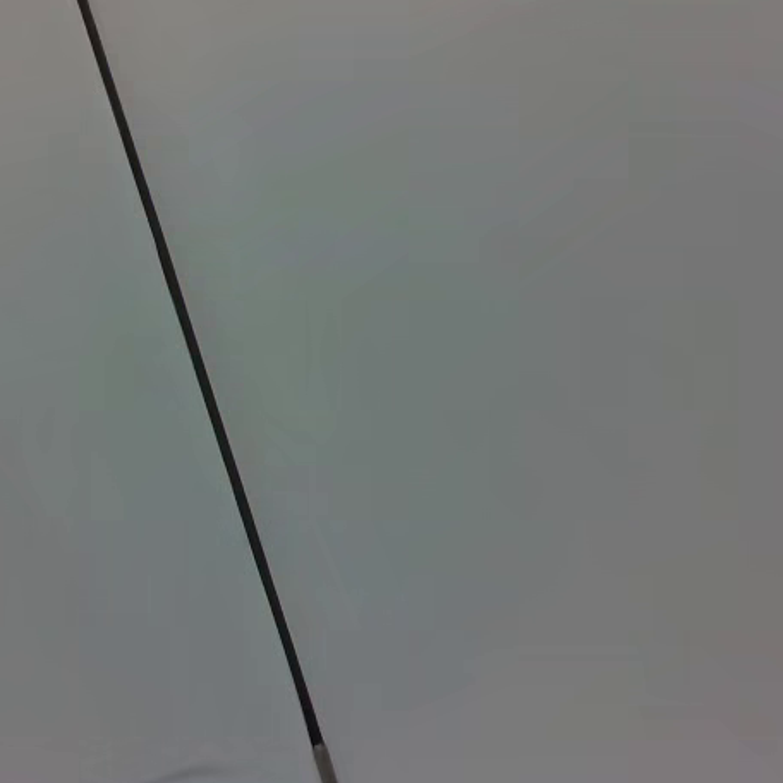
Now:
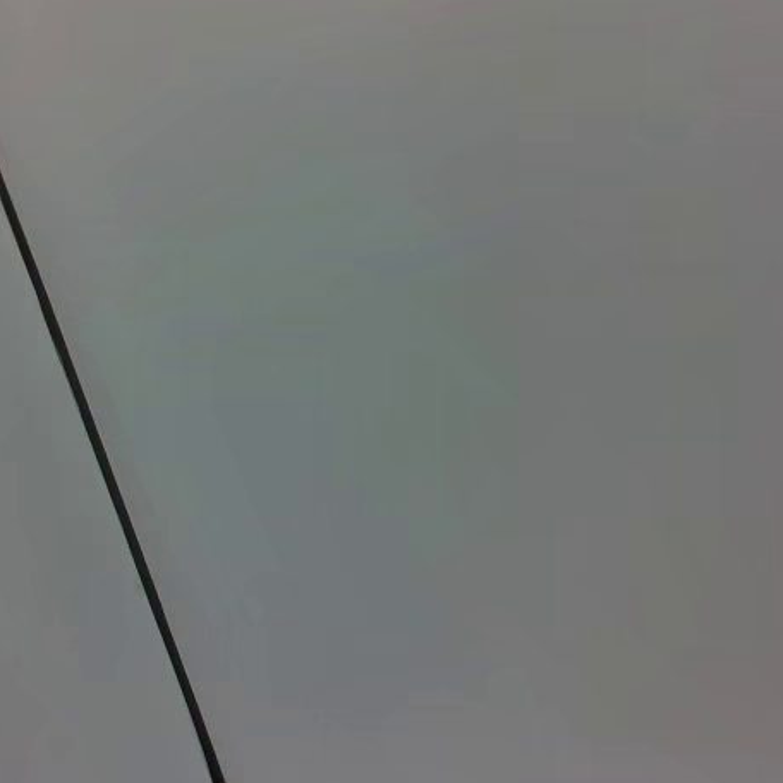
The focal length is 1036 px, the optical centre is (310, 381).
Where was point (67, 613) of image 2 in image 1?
[171, 561]
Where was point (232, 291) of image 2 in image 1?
[351, 241]
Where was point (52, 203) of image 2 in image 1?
[171, 143]
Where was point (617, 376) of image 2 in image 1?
[758, 348]
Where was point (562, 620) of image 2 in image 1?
[684, 601]
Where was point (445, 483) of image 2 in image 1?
[566, 451]
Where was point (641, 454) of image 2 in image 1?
[780, 431]
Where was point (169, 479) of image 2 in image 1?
[278, 432]
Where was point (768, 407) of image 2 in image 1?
out of view
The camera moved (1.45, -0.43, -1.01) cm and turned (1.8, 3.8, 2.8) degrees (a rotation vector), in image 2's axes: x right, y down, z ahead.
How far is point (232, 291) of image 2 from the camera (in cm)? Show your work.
Same point in image 1: (351, 241)
Lens distortion: small
With the camera's turn undone = (351, 241) rotated by (-1.8, -3.8, -2.8) degrees = (276, 274)
Shift in x = 276 - 232 = 44 px
Pixels from centre = 276 - 310 = -34 px
Depth = (focal length * move right - pixels from centre * move ahead) / shift = (1036 * 1.45 - (-34) * (-1.01)) / 44 = (1502.2 - 34.34) / 44 = 1467.86 / 44 = 33.4 cm
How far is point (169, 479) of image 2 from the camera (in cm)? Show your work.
Same point in image 1: (278, 432)
Lens distortion: small
With the camera's turn undone = (278, 432) rotated by (-1.8, -3.8, -2.8) degrees = (212, 468)
Shift in x = 212 - 169 = 43 px
Pixels from centre = 212 - 310 = -98 px
Depth = (focal length * move right - pixels from centre * move ahead) / shift = (1036 * 1.45 - (-98) * (-1.01)) / 43 = (1502.2 - 98.98) / 43 = 1403.22 / 43 = 32.6 cm
